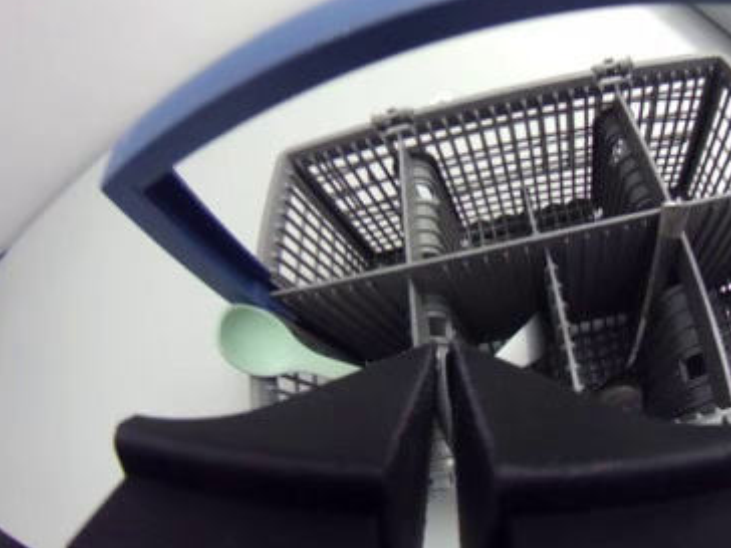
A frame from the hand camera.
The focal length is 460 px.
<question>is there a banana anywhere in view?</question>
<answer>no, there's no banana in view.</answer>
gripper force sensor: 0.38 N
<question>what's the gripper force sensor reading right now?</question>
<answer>it's reading 0.38 N.</answer>
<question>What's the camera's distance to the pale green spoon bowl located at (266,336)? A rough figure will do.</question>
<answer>0.17 m</answer>
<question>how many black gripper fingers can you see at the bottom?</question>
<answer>there are two black gripper fingers.</answer>
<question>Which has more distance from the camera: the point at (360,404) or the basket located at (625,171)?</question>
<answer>the basket located at (625,171)</answer>
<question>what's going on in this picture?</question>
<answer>a dark gripper is reaching over a grey plastic basket with divided compartments, which has a pale green spoon and a few other things in it, on a white surface.</answer>
